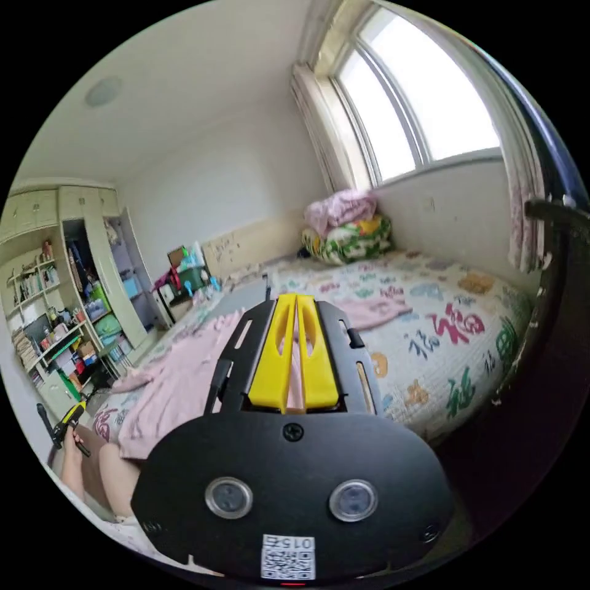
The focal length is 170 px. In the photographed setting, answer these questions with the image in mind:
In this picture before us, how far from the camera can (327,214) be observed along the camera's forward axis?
6.380 ft

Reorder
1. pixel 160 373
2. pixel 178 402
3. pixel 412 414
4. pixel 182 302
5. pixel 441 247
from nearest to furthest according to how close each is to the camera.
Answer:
pixel 412 414 → pixel 178 402 → pixel 160 373 → pixel 441 247 → pixel 182 302

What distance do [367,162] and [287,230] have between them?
1981 millimetres

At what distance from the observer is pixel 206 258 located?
3.41 m

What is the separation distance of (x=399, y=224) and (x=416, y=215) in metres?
0.34

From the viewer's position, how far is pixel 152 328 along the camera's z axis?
3.57 meters

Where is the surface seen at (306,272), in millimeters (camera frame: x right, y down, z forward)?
(126, -407, 2216)

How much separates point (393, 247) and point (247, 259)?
2.72m

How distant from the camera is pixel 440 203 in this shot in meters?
1.09

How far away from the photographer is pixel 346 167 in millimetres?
2200

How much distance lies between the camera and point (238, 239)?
3.38m

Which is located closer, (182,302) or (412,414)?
(412,414)

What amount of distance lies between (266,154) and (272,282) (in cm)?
288.9

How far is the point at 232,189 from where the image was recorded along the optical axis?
3.02m

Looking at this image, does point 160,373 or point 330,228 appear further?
point 330,228

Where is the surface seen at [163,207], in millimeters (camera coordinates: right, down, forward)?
(-2993, -2176, 2899)

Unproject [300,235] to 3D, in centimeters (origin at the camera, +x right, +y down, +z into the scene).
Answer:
(8.7, -141.0, 343.9)

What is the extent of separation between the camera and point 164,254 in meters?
3.26

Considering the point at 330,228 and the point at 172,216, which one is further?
the point at 172,216

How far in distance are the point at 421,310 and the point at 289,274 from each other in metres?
1.78

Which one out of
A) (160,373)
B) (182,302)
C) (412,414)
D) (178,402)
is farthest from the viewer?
(182,302)

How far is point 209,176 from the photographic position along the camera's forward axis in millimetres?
2833

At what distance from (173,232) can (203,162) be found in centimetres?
168.2
